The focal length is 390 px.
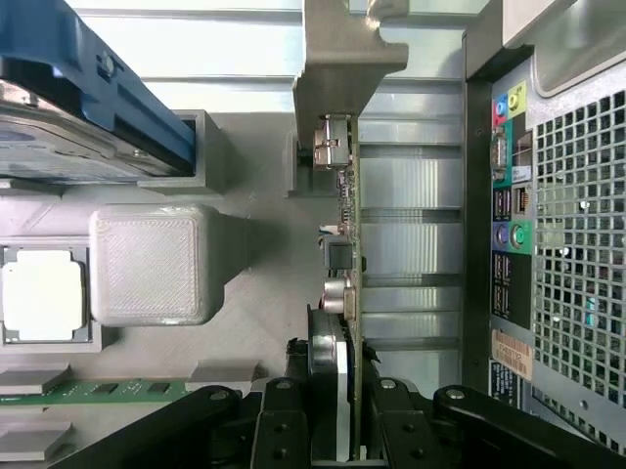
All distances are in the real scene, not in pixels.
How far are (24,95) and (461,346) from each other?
0.776 feet

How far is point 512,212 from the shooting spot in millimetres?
203

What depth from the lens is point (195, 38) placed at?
231 millimetres

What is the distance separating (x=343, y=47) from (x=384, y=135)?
15.9cm

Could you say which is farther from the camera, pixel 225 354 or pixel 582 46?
pixel 225 354

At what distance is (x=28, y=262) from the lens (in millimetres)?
212

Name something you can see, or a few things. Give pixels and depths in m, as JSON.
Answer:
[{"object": "memory stick", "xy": [99, 391], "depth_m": 0.212}, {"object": "processor", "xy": [39, 298], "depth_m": 0.211}, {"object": "gpu", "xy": [348, 244], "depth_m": 0.126}, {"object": "perforated grille", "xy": [578, 244], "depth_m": 0.156}, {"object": "blue-framed hard drive", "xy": [60, 148], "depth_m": 0.127}, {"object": "grey tray block", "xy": [153, 263], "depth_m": 0.089}]

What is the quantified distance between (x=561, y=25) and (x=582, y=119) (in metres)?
0.045

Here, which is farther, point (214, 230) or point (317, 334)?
point (317, 334)

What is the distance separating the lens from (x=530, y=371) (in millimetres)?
189

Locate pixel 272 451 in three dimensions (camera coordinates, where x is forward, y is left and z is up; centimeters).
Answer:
(7.5, 0.8, -4.2)

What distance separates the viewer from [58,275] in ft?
0.696

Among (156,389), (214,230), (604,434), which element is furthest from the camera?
(156,389)

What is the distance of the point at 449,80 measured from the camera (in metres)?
0.234

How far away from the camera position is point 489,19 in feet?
0.641

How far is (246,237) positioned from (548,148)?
6.40 inches

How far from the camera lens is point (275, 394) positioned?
0.331 ft

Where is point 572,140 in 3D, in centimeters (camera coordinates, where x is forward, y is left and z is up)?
(15.8, -10.8, 4.1)
